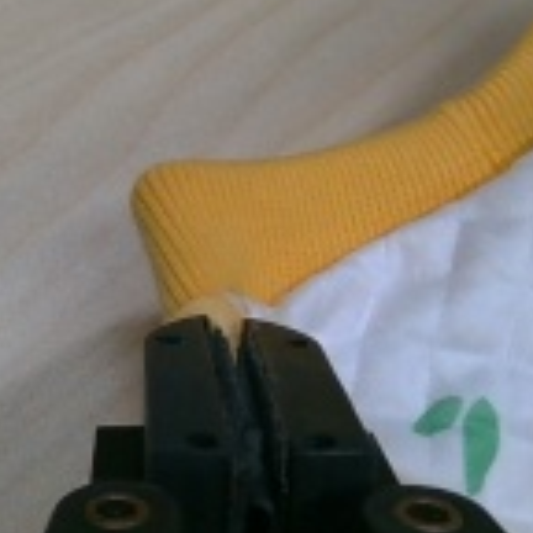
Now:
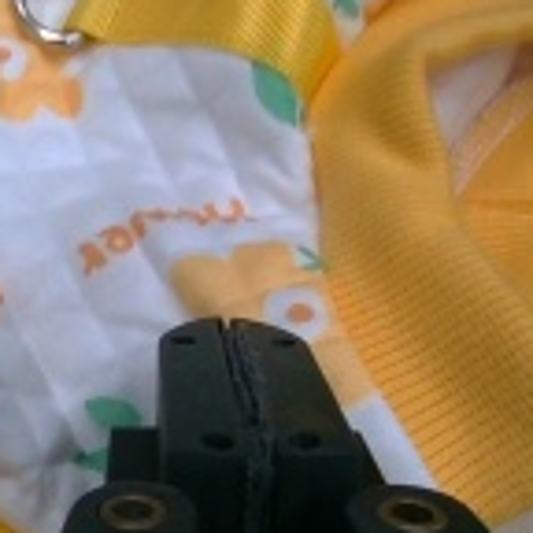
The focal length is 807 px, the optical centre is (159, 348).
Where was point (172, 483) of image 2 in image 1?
on the gripper
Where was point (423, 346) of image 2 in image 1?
out of view
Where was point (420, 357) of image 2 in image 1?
out of view
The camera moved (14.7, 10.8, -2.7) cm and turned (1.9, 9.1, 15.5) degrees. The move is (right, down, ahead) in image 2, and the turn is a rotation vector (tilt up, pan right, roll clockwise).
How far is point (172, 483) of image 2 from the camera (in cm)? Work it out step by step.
In image 1: it moves with the camera, so can't triangulate
Depth by eye ≈ 7.7 cm
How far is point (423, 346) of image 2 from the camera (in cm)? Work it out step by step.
In image 1: out of view, so can't triangulate
Depth by eye ≈ 9.8 cm
